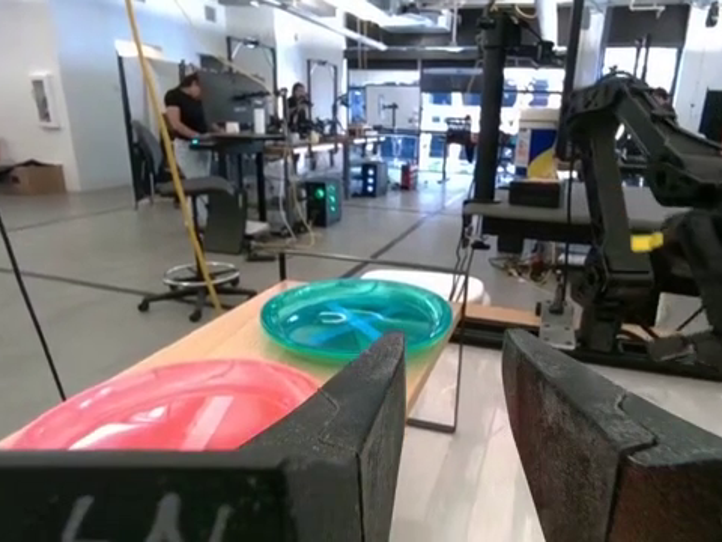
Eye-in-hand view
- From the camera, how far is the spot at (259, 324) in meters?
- 0.43 m
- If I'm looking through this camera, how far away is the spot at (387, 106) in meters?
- 5.38 m
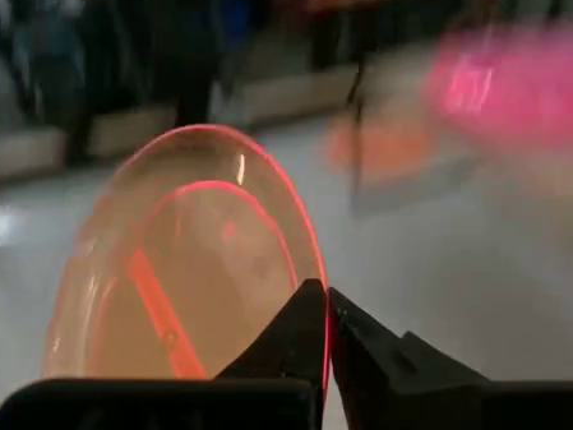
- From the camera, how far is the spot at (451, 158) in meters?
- 0.48 m
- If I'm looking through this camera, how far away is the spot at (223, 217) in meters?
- 0.16 m
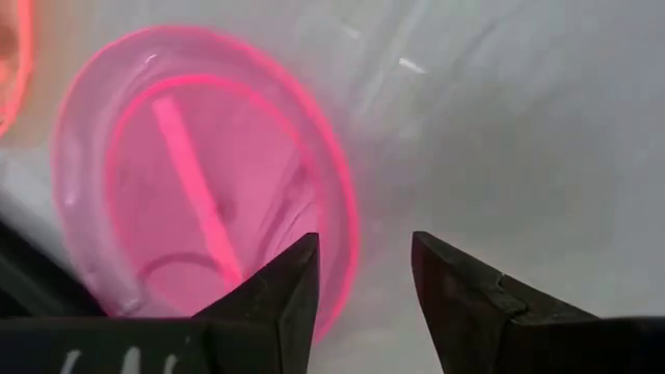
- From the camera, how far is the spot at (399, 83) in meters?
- 0.12 m
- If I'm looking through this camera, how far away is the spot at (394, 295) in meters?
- 0.14 m
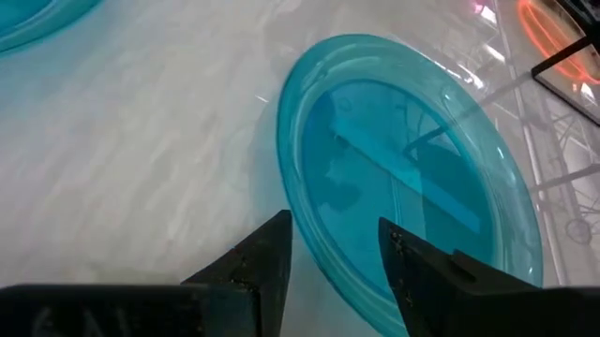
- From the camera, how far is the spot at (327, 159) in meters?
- 0.16 m
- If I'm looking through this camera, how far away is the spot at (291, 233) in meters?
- 0.10 m
